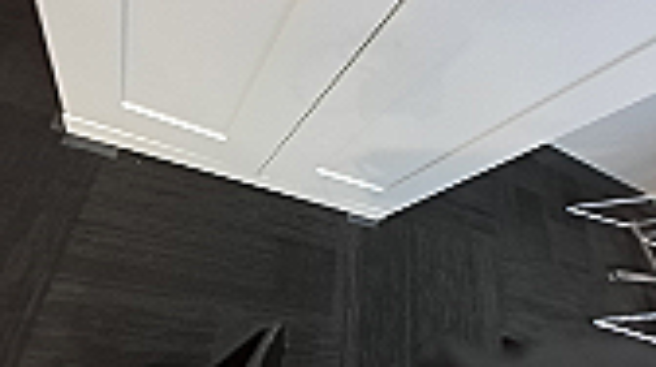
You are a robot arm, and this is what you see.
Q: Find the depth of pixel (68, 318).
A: ~622 mm.
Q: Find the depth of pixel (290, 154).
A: ~737 mm.
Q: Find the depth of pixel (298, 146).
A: ~704 mm.
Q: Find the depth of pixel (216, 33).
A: ~466 mm.
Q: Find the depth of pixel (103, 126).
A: ~694 mm.
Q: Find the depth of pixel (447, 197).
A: ~1233 mm.
